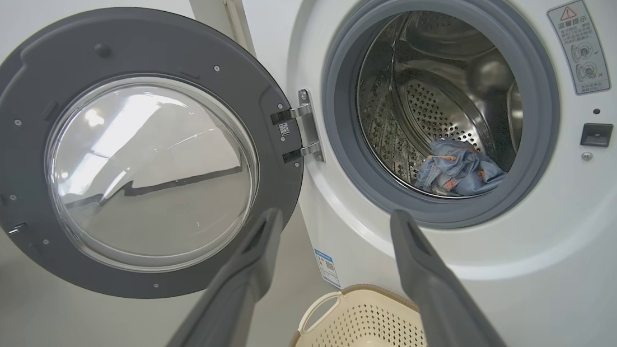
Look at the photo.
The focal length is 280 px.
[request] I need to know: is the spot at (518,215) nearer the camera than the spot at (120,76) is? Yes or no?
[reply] Yes.
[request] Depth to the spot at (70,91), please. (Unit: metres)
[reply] Approximately 0.353 m.
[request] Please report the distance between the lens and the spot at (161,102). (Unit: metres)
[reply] Approximately 0.384 m.
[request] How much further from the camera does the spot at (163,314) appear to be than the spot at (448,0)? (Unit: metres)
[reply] Approximately 0.519 m.
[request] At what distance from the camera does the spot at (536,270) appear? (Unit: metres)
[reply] Approximately 0.298 m.
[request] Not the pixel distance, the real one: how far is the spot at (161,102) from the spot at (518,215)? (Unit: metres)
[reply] Approximately 0.478 m.
